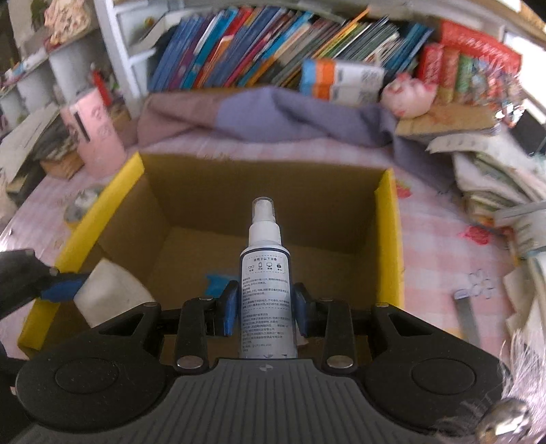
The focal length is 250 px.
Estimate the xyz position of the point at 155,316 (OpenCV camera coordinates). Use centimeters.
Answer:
(-3.7, 3.1, 7.9)

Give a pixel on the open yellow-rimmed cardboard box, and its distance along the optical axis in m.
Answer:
(387, 218), 0.159 m

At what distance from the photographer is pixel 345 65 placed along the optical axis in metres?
0.36

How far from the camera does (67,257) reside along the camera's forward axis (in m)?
0.16

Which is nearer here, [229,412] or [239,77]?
[229,412]

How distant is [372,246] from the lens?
0.19 meters

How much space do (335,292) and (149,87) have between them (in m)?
0.66

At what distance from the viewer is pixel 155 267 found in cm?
28.2

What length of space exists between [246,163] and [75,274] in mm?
159

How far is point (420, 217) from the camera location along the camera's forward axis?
29.3 centimetres

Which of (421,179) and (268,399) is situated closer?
(268,399)

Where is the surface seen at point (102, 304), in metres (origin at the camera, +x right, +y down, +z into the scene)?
(-0.100, 0.048, 0.131)

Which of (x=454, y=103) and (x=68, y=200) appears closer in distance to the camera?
(x=454, y=103)

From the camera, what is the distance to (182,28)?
42.5 cm

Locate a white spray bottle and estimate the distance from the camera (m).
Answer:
(265, 290), 0.123 m

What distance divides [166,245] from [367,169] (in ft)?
0.79

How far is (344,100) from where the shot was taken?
0.42 meters

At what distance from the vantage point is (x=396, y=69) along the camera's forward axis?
0.37m

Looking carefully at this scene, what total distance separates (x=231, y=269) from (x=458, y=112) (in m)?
0.45
